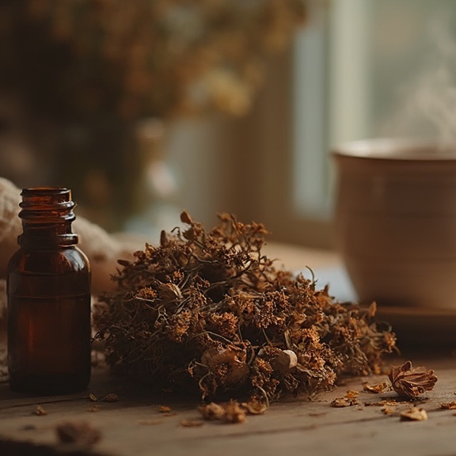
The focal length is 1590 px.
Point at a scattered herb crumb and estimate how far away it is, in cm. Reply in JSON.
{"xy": [411, 380], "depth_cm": 61.2}
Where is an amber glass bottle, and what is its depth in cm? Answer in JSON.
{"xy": [48, 298], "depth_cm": 60.2}
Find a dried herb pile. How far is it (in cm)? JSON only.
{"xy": [231, 320], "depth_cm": 59.9}
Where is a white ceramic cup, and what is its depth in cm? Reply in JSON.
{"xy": [440, 221], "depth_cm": 68.8}
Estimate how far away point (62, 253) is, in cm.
60.5
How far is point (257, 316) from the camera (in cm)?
60.6
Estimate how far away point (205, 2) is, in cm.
100.3
